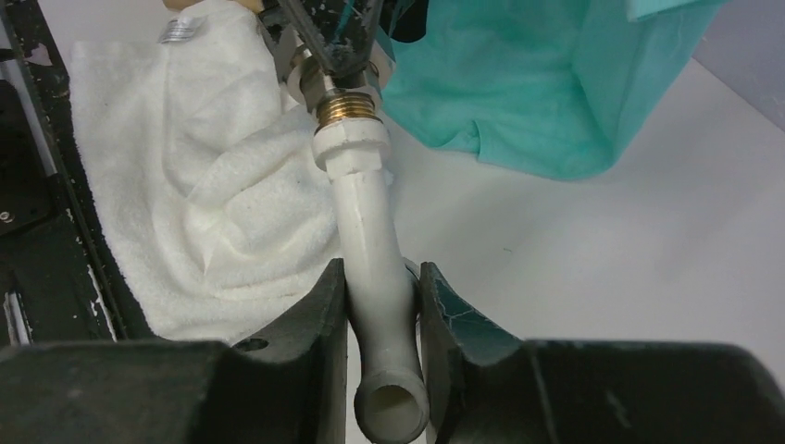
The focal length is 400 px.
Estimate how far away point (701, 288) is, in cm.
39.2
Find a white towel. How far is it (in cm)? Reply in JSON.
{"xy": [211, 187], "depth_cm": 33.0}
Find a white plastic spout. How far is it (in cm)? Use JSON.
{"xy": [353, 141], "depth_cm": 12.0}
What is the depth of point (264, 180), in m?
0.326
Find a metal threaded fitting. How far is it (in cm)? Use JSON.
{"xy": [350, 105], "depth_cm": 12.3}
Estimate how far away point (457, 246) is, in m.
0.398
